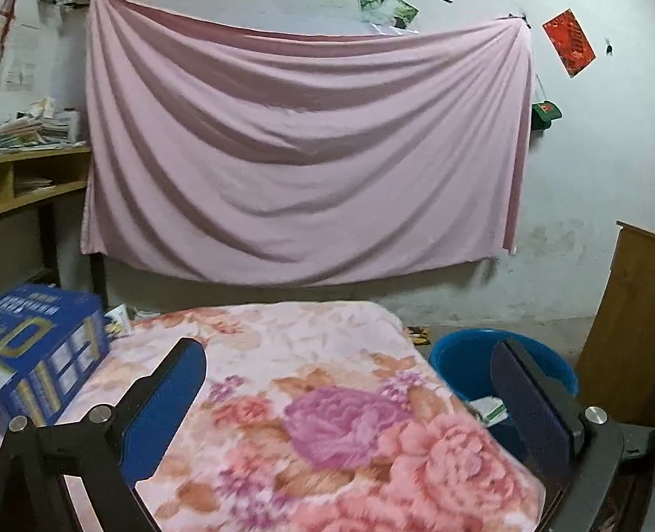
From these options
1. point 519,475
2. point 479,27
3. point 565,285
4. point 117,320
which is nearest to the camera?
point 519,475

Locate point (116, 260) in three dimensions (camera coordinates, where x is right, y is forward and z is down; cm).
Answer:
(-88.1, 121.7, -1.1)

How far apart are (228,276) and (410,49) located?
3.574 feet

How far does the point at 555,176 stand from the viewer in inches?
52.46

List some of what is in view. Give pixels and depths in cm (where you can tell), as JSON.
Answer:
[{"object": "small packet", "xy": [118, 323], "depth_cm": 37.1}, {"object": "floral blanket", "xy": [343, 425], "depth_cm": 29.2}, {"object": "blue carton", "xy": [23, 358]}]

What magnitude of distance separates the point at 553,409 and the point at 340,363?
0.351 metres

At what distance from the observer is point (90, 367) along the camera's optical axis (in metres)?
0.285

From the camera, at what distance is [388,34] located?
105.6 centimetres

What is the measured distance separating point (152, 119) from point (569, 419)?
1.274 meters

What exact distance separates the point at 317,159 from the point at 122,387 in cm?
102.6

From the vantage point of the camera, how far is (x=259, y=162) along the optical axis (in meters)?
1.139

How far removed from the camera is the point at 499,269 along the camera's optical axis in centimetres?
145.7

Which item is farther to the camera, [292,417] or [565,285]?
[565,285]

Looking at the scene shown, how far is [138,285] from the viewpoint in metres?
1.265

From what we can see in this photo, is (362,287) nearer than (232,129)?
No

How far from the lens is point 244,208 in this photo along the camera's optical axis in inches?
45.46

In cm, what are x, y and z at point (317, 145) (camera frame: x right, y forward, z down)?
(-3.9, 113.3, -42.1)

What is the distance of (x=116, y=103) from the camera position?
3.053 feet
